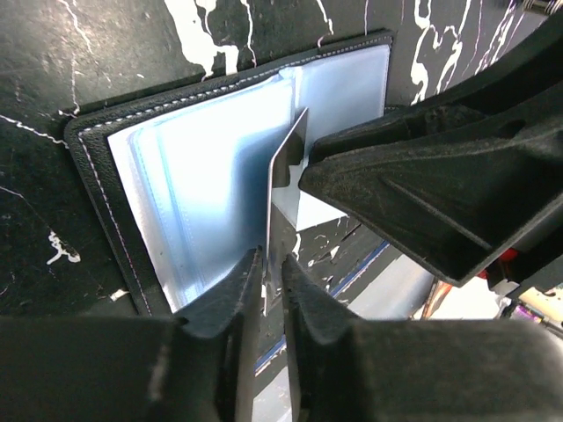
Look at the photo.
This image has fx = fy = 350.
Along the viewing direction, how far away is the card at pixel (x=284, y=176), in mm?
Around 158 millimetres.
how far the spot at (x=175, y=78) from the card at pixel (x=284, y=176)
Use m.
It comes to 0.066 metres.
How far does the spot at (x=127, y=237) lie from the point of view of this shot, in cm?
It's about 12.5 centimetres away.
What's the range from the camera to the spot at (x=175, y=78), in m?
Looks like 0.109 metres.
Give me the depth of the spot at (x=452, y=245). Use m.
The spot at (x=452, y=245) sits about 0.144 metres away.
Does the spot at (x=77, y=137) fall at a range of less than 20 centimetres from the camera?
Yes.
